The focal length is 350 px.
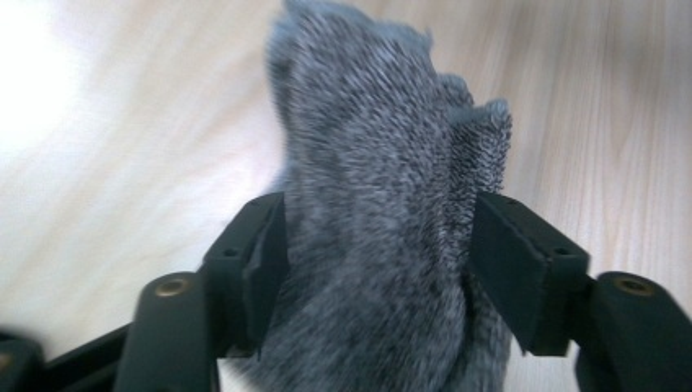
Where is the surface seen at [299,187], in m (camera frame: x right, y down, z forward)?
(-0.015, -0.003, 0.120)

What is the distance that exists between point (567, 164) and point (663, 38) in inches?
5.35

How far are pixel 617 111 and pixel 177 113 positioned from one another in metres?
0.236

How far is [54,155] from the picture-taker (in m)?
0.152

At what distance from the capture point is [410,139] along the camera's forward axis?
0.365 ft

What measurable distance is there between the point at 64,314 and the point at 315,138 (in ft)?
0.374

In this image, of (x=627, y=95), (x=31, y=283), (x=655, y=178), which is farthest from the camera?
(x=627, y=95)

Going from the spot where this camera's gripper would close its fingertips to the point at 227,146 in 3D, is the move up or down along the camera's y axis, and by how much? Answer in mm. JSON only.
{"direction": "up", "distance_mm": 29}

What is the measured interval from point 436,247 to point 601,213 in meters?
0.118

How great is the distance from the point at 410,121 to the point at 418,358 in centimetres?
6.9

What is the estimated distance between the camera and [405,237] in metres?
0.106

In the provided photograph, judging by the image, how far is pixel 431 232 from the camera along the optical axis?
10.8cm

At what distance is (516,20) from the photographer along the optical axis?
0.217 meters

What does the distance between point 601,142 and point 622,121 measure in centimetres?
2.3

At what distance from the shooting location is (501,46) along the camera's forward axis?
20.7cm

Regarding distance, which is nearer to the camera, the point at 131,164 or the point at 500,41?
the point at 131,164

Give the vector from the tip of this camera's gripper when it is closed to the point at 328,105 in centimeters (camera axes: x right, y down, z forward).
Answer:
(-1.6, -3.6, 0.2)

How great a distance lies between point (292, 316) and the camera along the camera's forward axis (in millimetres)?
103

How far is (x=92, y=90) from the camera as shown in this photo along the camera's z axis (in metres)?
0.166

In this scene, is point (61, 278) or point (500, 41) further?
point (500, 41)

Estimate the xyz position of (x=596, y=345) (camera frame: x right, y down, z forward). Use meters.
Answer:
(0.043, 0.025, 0.059)

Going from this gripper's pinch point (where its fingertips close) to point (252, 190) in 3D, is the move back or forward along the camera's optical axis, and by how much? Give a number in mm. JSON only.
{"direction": "forward", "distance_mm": 43}

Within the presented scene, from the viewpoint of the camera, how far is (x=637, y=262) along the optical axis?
16.4 cm

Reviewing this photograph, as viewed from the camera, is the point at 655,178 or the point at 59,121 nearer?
the point at 59,121

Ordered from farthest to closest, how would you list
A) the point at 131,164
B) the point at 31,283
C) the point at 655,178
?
the point at 655,178
the point at 131,164
the point at 31,283

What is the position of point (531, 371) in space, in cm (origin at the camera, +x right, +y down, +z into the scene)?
(7.4, 7.0, 14.0)

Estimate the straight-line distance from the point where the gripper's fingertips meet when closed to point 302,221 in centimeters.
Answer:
2.5
